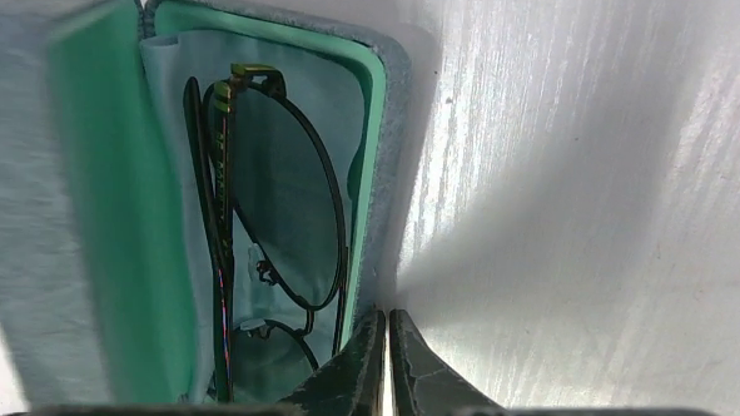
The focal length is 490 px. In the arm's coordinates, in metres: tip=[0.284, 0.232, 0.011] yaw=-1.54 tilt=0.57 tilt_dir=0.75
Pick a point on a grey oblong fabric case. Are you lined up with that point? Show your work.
Grey oblong fabric case: pixel (102, 317)
Spot straight below the gripper: (387, 318)
Offset right in the picture ≈ -0.057 m
Offset up in the picture ≈ 0.016 m
Picture right, in the arm's axes = (cos(yaw), sin(yaw)) = (cos(-1.54), sin(-1.54)) = (0.031, -1.000)
Picture up, in the arm's axes = (-sin(yaw), cos(yaw)) = (1.000, 0.031)
Move = offset right × picture right + offset up × picture up = -0.057 × (0.031, -1.000) + 0.016 × (1.000, 0.031) = (0.014, 0.057) m
Goal = tip + move = (0.284, 0.232) + (0.014, 0.057) = (0.298, 0.289) m
Distance to move = √(0.014² + 0.057²) = 0.059 m
Lined up (within 0.02 m)? 0.059 ≥ 0.02, so no
